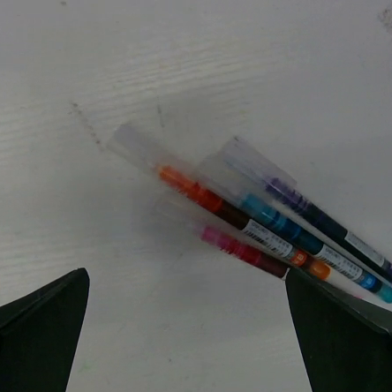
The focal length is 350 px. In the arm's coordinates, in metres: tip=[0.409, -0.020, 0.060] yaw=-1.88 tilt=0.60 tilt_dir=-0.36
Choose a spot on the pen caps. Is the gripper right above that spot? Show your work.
Pen caps: pixel (137, 143)
Going straight down, the gripper lands at: (185, 226)
Error right in the picture: about -0.024 m
Error up in the picture: about 0.046 m
Picture right, in the arm's axes = (cos(yaw), sin(yaw)) = (cos(-1.88), sin(-1.88)) = (-0.304, -0.953)
Picture up, in the arm's axes = (-sin(yaw), cos(yaw)) = (0.953, -0.304)
Move = error right * picture right + error up * picture up = -0.024 * (-0.304, -0.953) + 0.046 * (0.953, -0.304) = (0.051, 0.009) m
Target = tip + move = (0.409, -0.020) + (0.051, 0.009) = (0.460, -0.011) m
Distance to move = sqrt(0.051^2 + 0.009^2) = 0.052 m
Lined up (within 0.02 m)? 0.052 >= 0.02, so no
